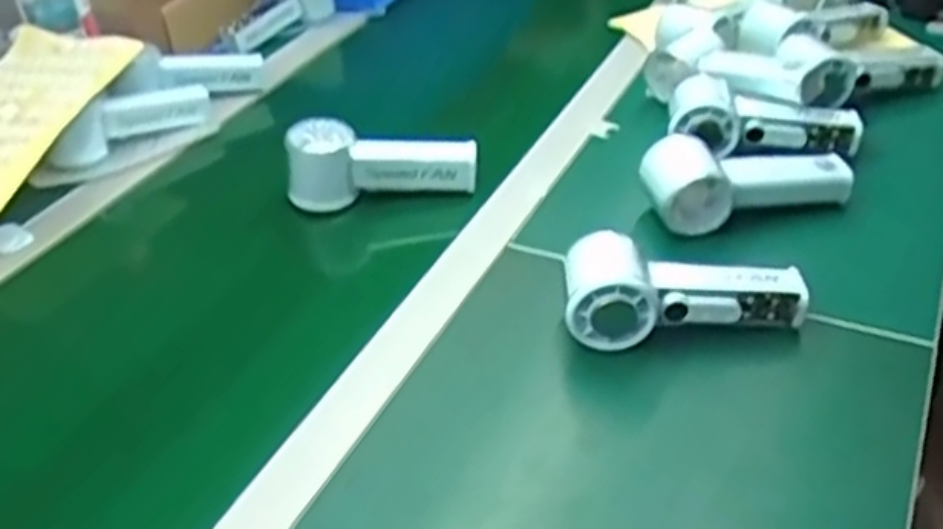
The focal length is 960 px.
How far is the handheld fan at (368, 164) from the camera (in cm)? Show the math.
Endpoints: (287, 164), (477, 165)
Real size ≈ 15.5 cm
Apparent size = √((477 − 287)² + (165 − 164)²) = 190 px
Distance = focal length × real size ÷ apparent size = 960 × 15.5 ÷ 190 = 78.3 cm
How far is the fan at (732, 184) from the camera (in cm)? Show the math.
Endpoints: (637, 171), (848, 199)
Real size ≈ 15.9 cm
Apparent size = √((848 − 637)² + (199 − 171)²) = 213 px
Distance = focal length × real size ÷ apparent size = 960 × 15.9 ÷ 213 = 71.7 cm
